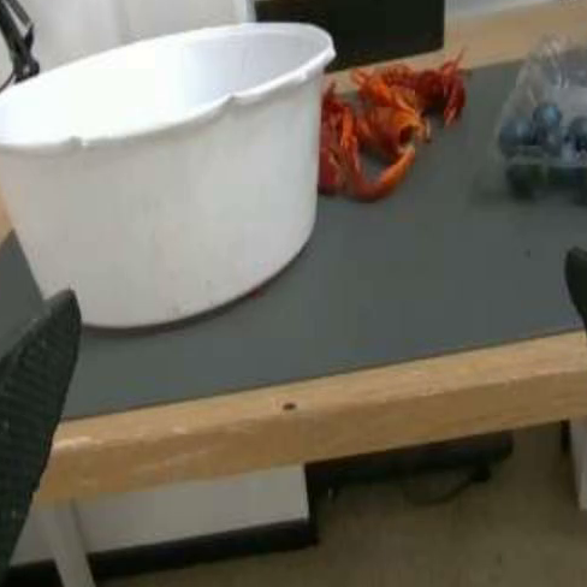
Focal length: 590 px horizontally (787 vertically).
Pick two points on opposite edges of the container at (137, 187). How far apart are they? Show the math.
Physical size ≈ 17.7 cm
Opposite edges: (14, 228), (318, 127)
Size in the image = √((318 - 14)² + (228 - 127)²) = 320 px
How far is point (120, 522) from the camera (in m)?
1.19
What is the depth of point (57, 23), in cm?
84.8
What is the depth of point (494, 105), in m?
0.53
